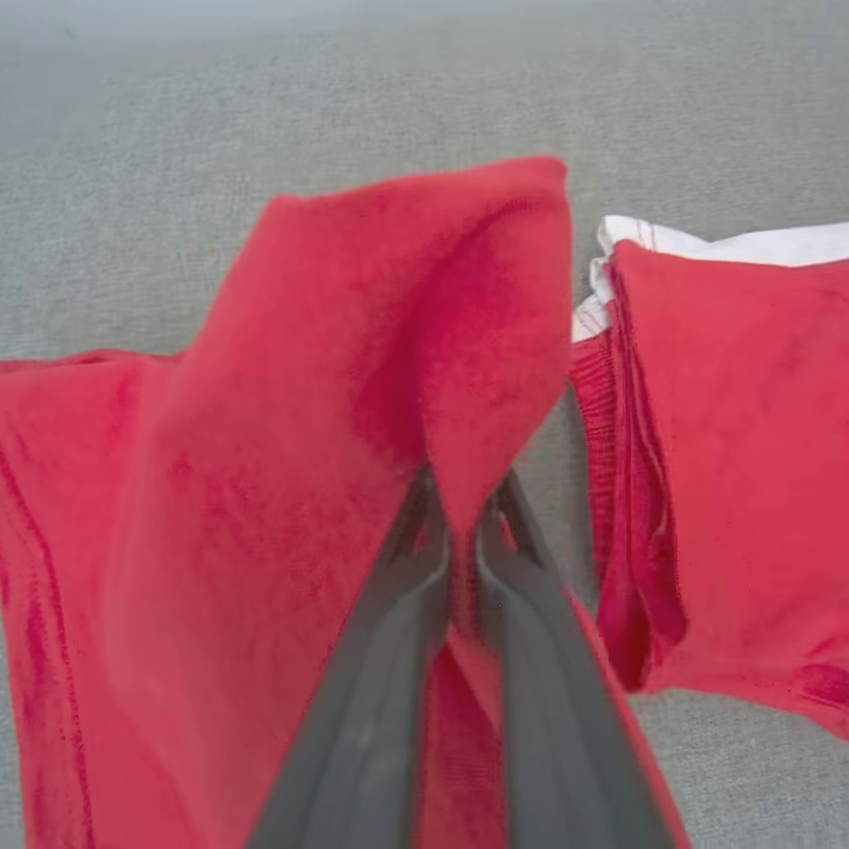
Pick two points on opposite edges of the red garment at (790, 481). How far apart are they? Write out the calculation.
Physical span ≈ 14.5 cm
Endpoints: (786, 267), (796, 712)
Span in pixels = √((796 - 786)² + (712 - 267)²) = 445 px
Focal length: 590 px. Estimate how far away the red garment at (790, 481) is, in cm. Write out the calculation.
Distance = focal length × physical span / span in pixels = 590 × 14.5 / 445 = 19.2 cm
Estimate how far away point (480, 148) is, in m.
0.244
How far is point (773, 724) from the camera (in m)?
0.201
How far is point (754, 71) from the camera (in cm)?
26.8
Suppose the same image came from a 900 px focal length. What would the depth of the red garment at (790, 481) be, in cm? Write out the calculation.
Distance = focal length × physical span / span in pixels = 900 × 14.5 / 445 = 29.3 cm
